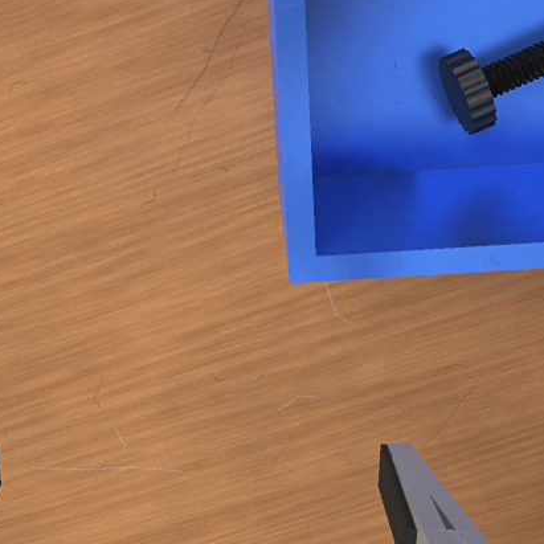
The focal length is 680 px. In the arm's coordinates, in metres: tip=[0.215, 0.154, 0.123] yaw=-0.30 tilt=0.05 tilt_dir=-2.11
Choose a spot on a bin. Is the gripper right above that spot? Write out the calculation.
Bin: pixel (396, 114)
Where the gripper would land: (213, 300)
Gap right in the image: about 0.047 m
Gap up in the image: about 0.051 m
Image right, in the arm's axes = (cos(yaw), sin(yaw)) = (cos(-0.30), sin(-0.30)) = (0.955, -0.296)
Image up, in the arm's axes = (-sin(yaw), cos(yaw)) = (0.296, 0.955)
Move = gap right * image right + gap up * image up = 0.047 * (0.955, -0.296) + 0.051 * (0.296, 0.955) = (0.060, 0.035) m
New position = tip + move = (0.215, 0.154) + (0.060, 0.035) = (0.275, 0.189) m
Distance to move = sqrt(0.060^2 + 0.035^2) = 0.069 m
Lined up (within 0.02 m)? 0.069 >= 0.02, so no
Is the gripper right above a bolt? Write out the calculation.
Bolt: pixel (542, 58)
Where the gripper would land: (213, 300)
Gap right in the image: about 0.075 m
Gap up in the image: about 0.065 m
Image right, in the arm's axes = (cos(yaw), sin(yaw)) = (cos(-0.30), sin(-0.30)) = (0.955, -0.296)
Image up, in the arm's axes = (-sin(yaw), cos(yaw)) = (0.296, 0.955)
Move = gap right * image right + gap up * image up = 0.075 * (0.955, -0.296) + 0.065 * (0.296, 0.955) = (0.091, 0.040) m
New position = tip + move = (0.215, 0.154) + (0.091, 0.040) = (0.306, 0.194) m
Distance to move = sqrt(0.091^2 + 0.040^2) = 0.099 m
Lined up (within 0.02 m)? 0.099 >= 0.02, so no
